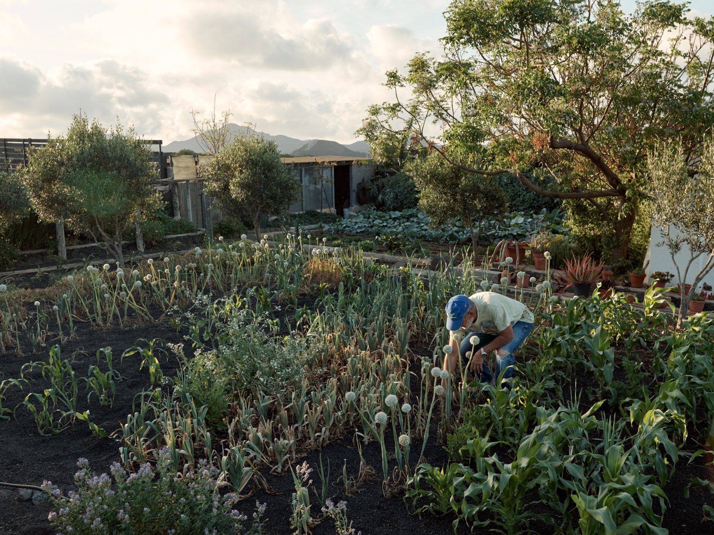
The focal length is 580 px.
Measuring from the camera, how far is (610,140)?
31.5 ft

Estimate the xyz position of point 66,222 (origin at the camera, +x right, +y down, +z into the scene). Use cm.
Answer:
(-555, -85, 1107)

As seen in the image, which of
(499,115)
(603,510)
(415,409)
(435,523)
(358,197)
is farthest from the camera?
(358,197)

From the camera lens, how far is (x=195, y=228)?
16021mm

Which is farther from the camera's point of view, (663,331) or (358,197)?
(358,197)

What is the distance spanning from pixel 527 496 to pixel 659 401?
103 centimetres

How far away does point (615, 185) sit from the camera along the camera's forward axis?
32.7ft

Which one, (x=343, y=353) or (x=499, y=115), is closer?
(x=343, y=353)

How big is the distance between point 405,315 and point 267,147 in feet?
29.5

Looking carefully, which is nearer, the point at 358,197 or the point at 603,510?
the point at 603,510

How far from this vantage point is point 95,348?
17.5 feet

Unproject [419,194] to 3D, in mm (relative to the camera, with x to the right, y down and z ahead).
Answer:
(1265, -1475, 11847)

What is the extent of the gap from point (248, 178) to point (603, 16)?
7629mm

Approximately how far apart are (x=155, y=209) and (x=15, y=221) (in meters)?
3.06

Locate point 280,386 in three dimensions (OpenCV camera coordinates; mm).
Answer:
(-526, 817, 4002)

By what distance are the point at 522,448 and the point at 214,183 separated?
471 inches

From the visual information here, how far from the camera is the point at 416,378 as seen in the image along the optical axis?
4.63 metres

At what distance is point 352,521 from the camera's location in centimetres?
269

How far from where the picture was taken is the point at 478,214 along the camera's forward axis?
37.3ft

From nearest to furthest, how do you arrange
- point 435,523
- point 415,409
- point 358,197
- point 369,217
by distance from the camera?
point 435,523 → point 415,409 → point 369,217 → point 358,197

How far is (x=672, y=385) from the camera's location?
3583 mm

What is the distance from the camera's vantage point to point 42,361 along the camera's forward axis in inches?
199

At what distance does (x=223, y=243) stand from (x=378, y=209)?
13662mm
